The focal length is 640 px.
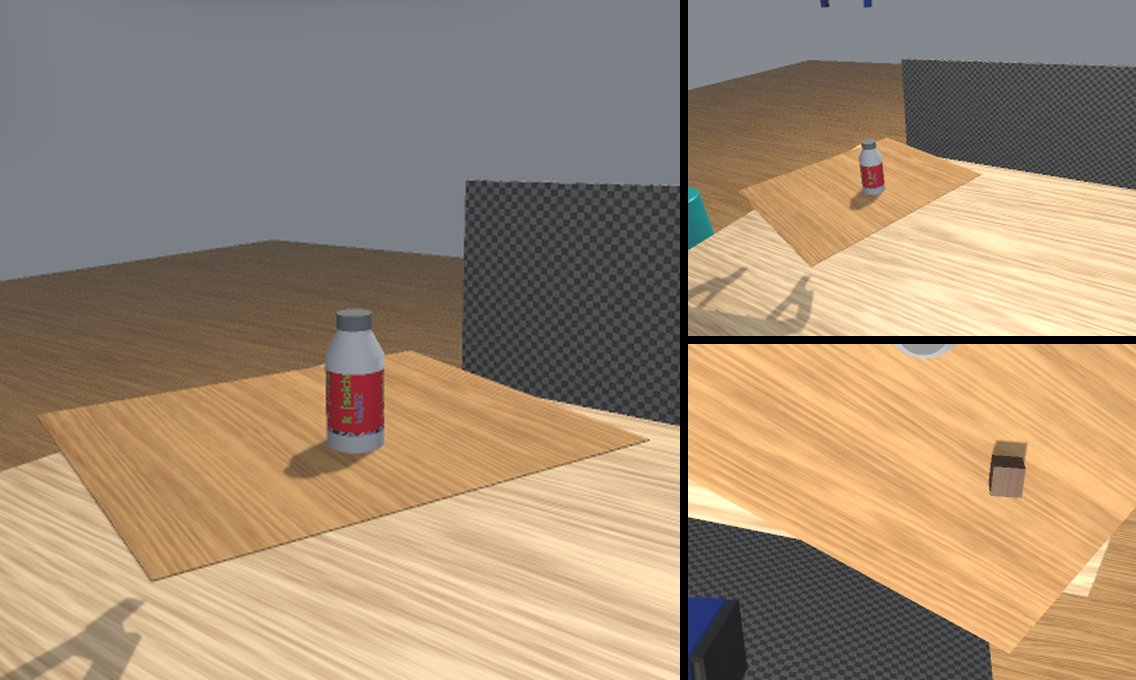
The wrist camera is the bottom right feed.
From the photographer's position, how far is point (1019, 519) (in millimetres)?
516

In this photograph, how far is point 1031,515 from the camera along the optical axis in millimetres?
514

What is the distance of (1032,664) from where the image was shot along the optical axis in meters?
1.341

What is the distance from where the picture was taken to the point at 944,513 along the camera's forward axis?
0.517 metres

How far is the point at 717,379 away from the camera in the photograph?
0.476m

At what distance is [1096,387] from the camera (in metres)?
0.463

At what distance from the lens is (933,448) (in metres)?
0.492
